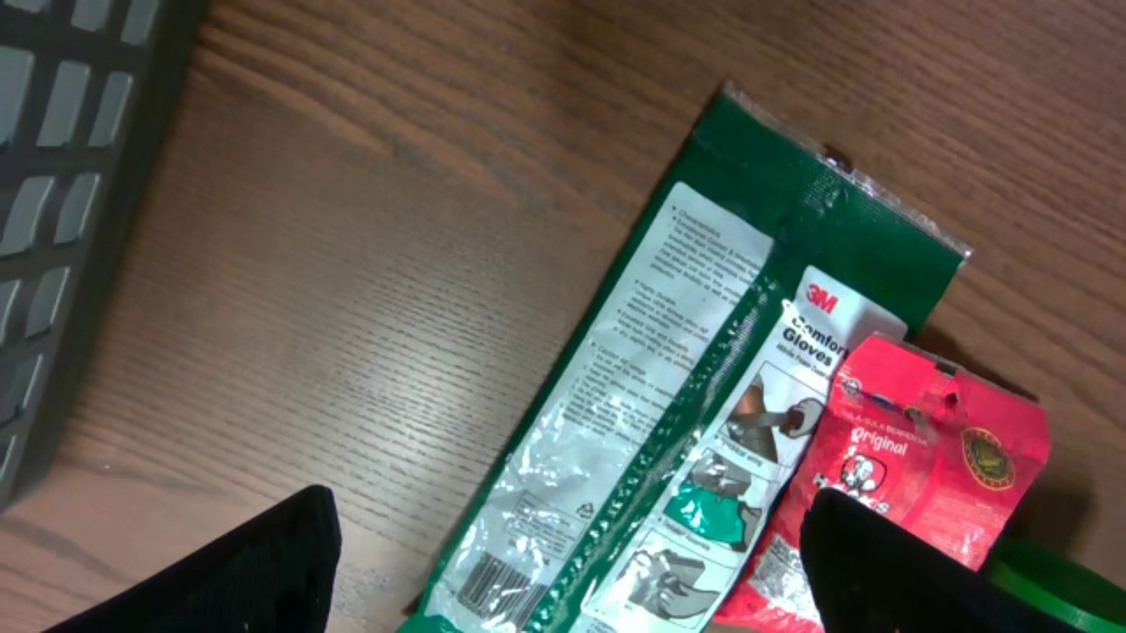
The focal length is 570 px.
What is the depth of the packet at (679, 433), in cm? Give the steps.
Real span ~ 11.9 cm
Endpoints: (562, 355), (773, 495)
Span in the image = sqrt((773 - 562)**2 + (495 - 355)**2) = 253 px
Depth = focal length * real span / span in the image = 570 * 11.9 / 253 = 26.8 cm
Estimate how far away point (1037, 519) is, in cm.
29.5
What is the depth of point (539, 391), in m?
0.269
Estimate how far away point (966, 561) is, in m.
0.259
